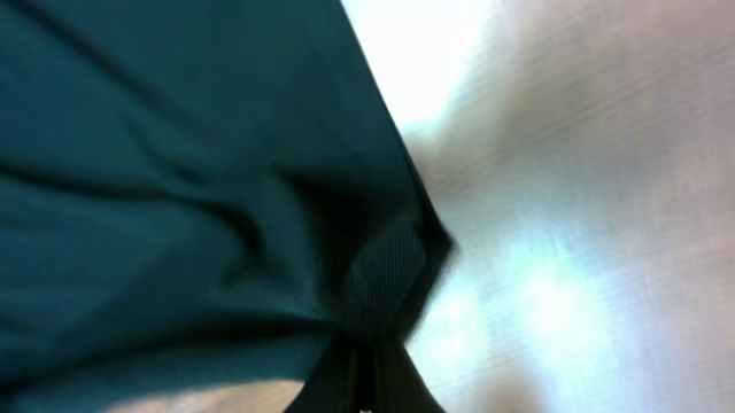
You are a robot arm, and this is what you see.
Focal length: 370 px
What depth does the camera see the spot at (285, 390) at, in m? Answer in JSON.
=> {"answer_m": 0.292}
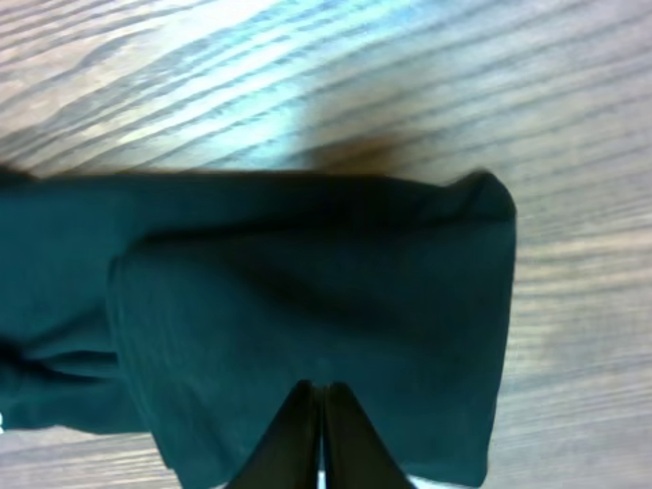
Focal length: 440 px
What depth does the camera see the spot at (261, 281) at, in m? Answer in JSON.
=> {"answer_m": 0.191}
